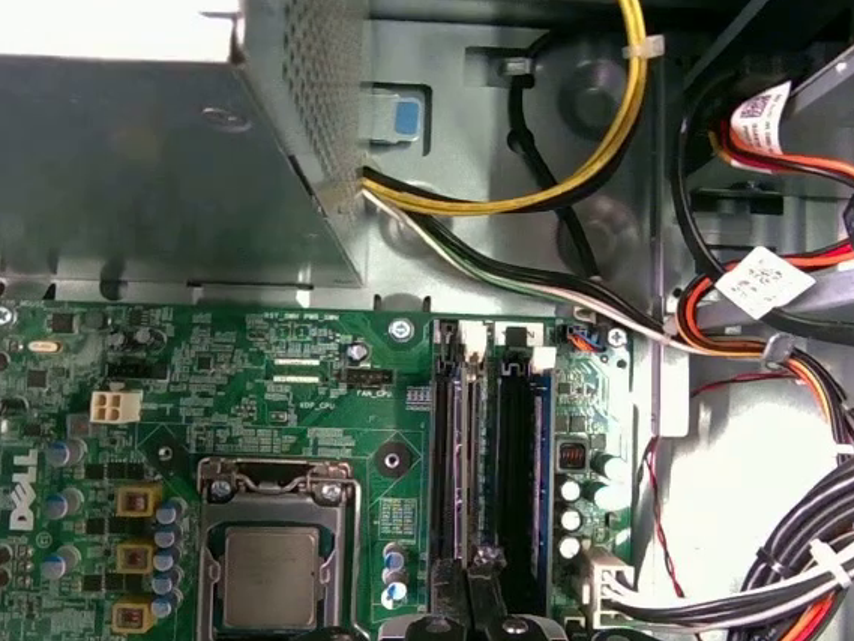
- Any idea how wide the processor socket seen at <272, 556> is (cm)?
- 3.1cm
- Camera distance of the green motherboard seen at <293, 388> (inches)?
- 7.8in
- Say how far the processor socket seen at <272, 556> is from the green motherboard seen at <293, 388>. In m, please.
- 0.054m
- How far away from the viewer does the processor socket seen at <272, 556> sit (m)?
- 0.190m
